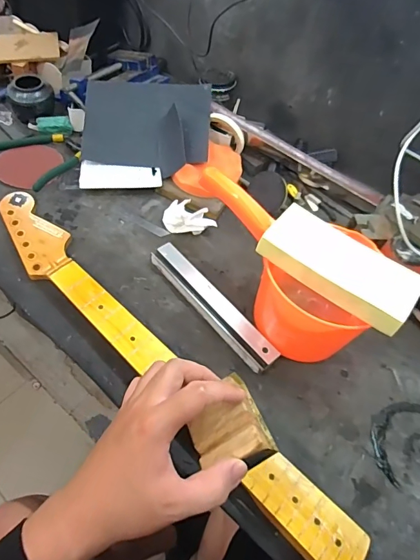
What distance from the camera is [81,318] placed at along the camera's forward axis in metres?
0.542

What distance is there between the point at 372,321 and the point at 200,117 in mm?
461

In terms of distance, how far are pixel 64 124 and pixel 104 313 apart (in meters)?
0.427

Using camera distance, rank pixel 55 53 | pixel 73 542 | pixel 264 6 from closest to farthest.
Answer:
pixel 73 542, pixel 264 6, pixel 55 53

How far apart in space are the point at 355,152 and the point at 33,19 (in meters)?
0.760

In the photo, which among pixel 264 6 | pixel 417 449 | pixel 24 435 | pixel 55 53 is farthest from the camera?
pixel 24 435

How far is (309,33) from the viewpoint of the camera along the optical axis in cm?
68.1

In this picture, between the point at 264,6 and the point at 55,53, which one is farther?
the point at 55,53

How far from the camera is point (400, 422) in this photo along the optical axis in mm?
549

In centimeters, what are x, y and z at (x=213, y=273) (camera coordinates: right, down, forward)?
(0.2, -1.1, 63.1)

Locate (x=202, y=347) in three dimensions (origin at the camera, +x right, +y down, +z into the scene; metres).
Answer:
(-0.012, 0.088, 0.556)

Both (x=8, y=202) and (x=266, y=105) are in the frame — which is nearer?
(x=8, y=202)

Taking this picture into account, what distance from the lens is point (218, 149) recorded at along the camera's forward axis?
29.16 inches

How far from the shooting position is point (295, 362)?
1.857ft

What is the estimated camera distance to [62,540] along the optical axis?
315 millimetres

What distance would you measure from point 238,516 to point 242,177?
51.7cm

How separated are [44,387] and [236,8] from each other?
1.102 m

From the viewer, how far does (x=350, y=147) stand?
0.753 metres

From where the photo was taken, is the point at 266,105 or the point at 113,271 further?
the point at 266,105

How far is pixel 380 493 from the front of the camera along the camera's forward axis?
0.497 meters

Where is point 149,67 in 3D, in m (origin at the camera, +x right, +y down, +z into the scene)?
(-0.125, -0.432, 0.801)

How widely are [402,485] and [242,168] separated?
50.6cm

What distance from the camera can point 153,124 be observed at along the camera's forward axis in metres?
0.729
